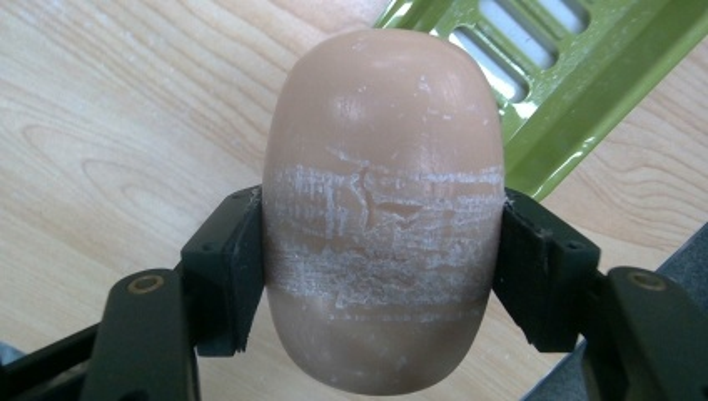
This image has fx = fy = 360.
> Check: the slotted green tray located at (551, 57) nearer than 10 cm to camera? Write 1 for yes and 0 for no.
0
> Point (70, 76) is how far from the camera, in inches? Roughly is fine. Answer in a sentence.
From the viewpoint of this photo, point (70, 76) is 6 in away.
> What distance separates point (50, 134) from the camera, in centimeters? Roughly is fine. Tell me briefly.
The depth of point (50, 134) is 17 cm.
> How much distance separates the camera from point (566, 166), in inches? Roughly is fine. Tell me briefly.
The depth of point (566, 166) is 5 in.
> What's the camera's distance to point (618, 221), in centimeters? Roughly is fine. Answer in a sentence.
From the viewpoint of this photo, point (618, 221) is 18 cm away.
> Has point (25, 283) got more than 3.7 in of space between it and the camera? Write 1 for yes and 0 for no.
1
